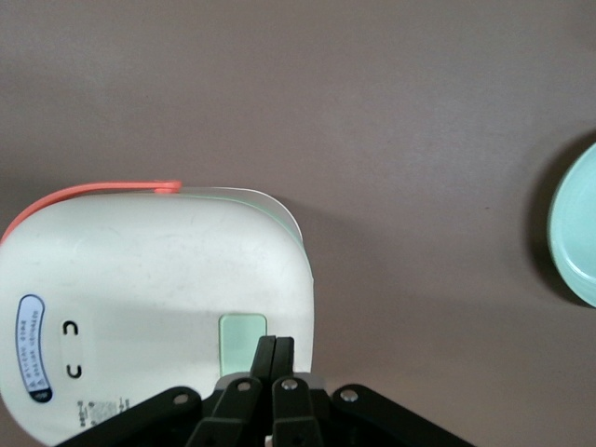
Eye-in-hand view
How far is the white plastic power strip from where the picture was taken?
Not visible
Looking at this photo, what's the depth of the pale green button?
19.1 centimeters
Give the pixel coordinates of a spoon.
No spoon in this image
